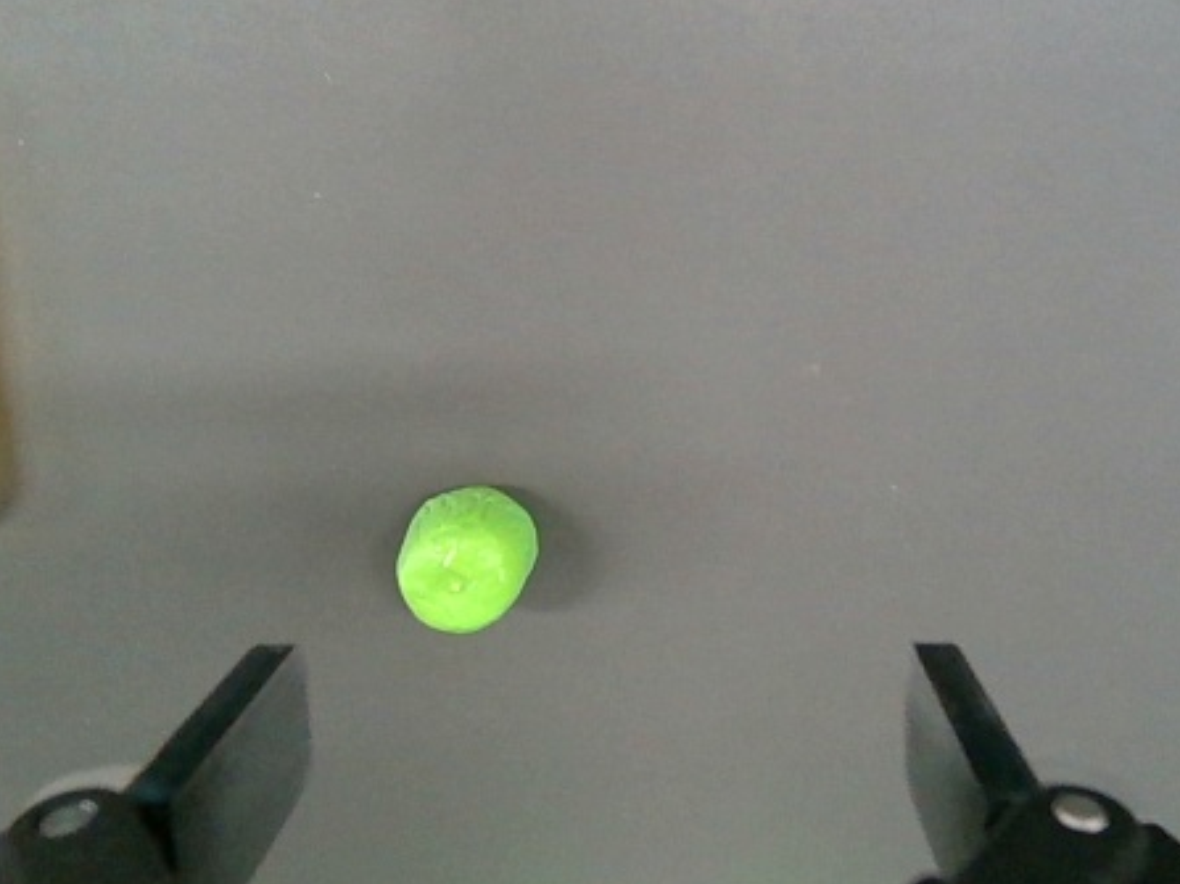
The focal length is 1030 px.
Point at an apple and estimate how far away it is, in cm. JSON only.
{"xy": [465, 560], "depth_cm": 53.8}
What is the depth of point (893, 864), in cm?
65.0
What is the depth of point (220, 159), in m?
0.556
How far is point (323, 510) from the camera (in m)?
0.601
